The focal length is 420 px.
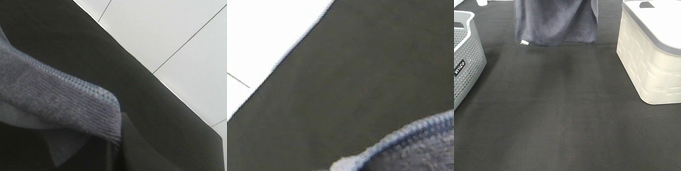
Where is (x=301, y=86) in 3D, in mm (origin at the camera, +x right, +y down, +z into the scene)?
(-78, 2, 830)

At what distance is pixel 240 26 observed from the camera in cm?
84.7

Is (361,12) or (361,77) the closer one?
(361,77)

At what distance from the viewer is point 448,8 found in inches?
26.68

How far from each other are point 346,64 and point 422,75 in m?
0.176

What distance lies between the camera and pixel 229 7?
2.694 ft

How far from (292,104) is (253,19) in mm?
193

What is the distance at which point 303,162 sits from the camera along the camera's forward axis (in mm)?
708

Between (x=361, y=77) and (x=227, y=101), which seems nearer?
(x=361, y=77)

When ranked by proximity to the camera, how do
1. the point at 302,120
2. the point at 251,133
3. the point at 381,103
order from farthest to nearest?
the point at 251,133
the point at 302,120
the point at 381,103

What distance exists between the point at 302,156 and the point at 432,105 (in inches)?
9.67

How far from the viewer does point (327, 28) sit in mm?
877

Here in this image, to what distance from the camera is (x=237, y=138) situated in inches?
34.71

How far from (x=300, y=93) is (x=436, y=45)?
291 mm

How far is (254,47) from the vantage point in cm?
87.9

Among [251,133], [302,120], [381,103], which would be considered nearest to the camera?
[381,103]

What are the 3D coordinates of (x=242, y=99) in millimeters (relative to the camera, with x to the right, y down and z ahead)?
(-214, 30, 924)

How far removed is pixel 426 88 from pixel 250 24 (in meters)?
0.408

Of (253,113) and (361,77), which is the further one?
(253,113)

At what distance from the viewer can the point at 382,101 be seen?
0.663m

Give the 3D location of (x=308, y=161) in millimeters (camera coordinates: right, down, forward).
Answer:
(-53, 126, 701)

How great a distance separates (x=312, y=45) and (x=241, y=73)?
16.1 cm

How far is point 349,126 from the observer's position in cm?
67.9
